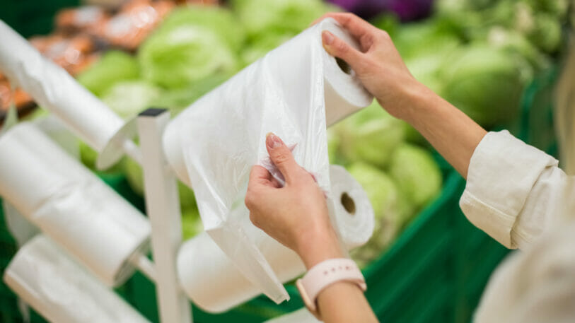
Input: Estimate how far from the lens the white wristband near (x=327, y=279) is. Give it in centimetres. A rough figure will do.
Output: approx. 90 cm
